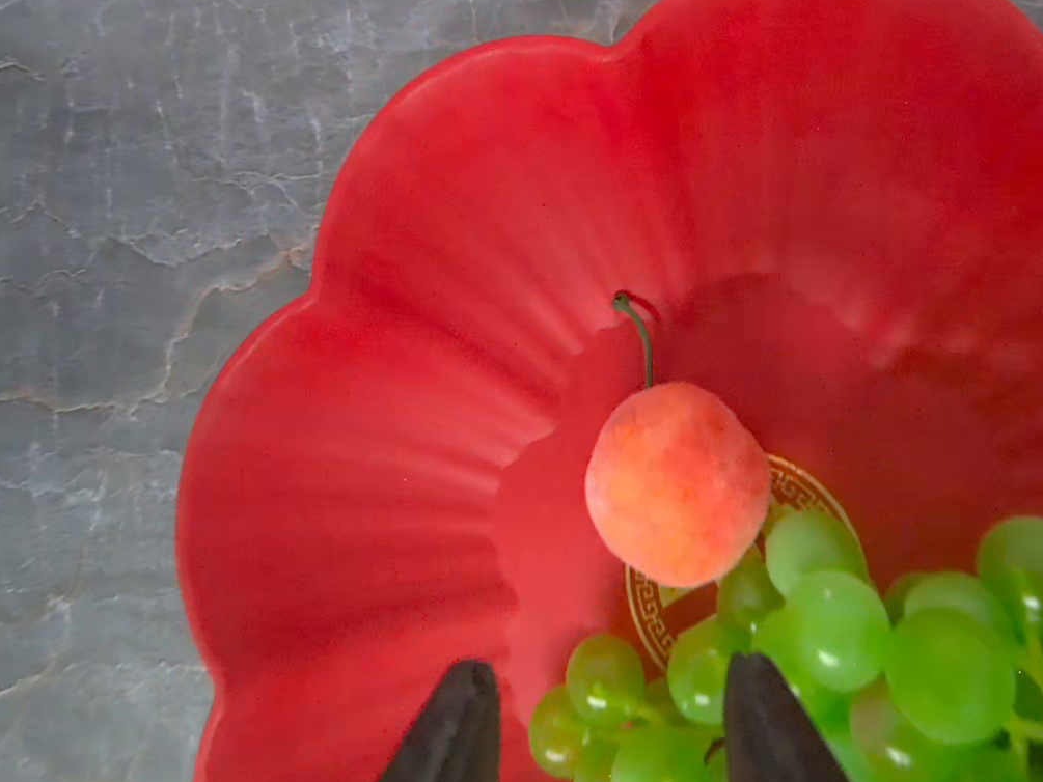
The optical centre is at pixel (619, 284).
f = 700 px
Prompt: Identify the gold emblem and give its position relative to the camera as x, y, z in millimetres, using the axes x right, y down, z forward.
Response: (15, 76, 179)

Prompt: Could you estimate the x, y, z coordinates of the peach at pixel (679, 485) relative to the camera? I'd like them in millimetres, and the axes are x right, y down, z forward.
Response: (15, 37, 145)

